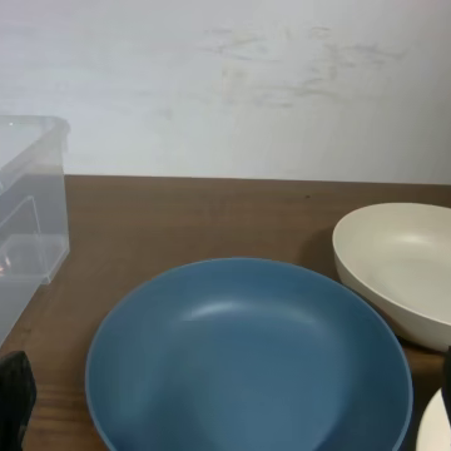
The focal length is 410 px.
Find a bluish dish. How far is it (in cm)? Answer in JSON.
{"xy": [247, 361], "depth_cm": 31.4}
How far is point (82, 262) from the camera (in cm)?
42.4
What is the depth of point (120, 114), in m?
0.592
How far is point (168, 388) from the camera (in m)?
0.291
